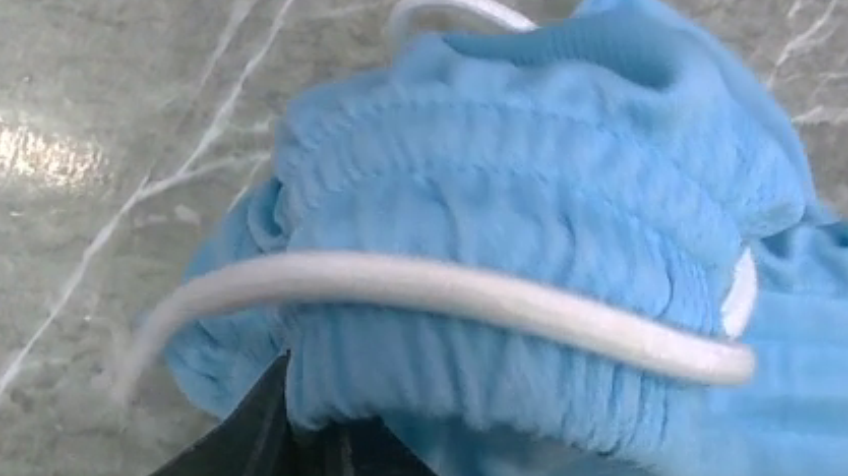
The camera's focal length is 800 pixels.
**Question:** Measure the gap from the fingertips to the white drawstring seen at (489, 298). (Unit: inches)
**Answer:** It's 2 in.

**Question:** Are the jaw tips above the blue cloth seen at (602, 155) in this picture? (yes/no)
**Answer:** No.

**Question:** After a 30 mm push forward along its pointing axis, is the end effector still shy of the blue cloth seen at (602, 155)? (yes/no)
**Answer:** no

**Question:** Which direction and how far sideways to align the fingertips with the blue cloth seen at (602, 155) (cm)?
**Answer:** I'd say 5 cm to the right.

